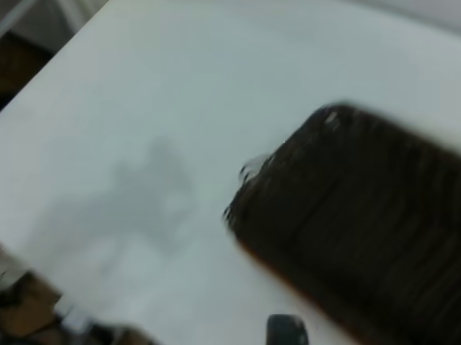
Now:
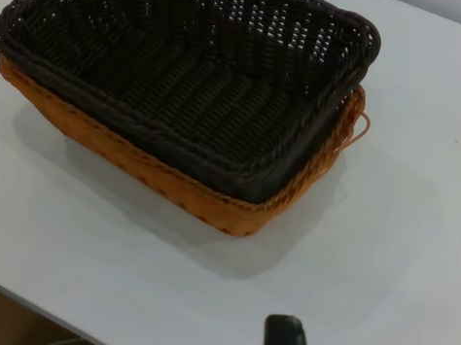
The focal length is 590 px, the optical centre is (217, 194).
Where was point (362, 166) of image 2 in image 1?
out of view
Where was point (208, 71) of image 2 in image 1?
[416, 218]
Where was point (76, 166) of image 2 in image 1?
[296, 310]
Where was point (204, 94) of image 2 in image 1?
[412, 245]
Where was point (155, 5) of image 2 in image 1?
[363, 157]
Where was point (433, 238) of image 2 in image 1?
out of view
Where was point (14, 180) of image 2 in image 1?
[247, 321]
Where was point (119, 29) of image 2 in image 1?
[331, 176]
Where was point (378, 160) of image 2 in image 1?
out of view
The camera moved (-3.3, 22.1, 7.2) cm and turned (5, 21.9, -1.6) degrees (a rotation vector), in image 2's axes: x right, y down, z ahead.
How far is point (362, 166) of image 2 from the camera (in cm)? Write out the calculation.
In image 1: out of view, so can't triangulate
Estimated depth: about 60.0 cm
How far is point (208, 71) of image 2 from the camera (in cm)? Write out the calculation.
In image 1: (416, 218)
Lens distortion: small
Without the rotation = (416, 218) rotated by (-5, -21.9, 1.6) degrees = (182, 270)
Parallax in y = 270 - 71 = 199 px
Pixels from centre = 270 - 194 = 76 px
Depth = (focal length * move down - pixels from centre * move ahead) / parallax = (590 * 22.1 - 76 * 7.2) / 199 = (13039 - 547.2) / 199 = 12491.8 / 199 = 62.8 cm
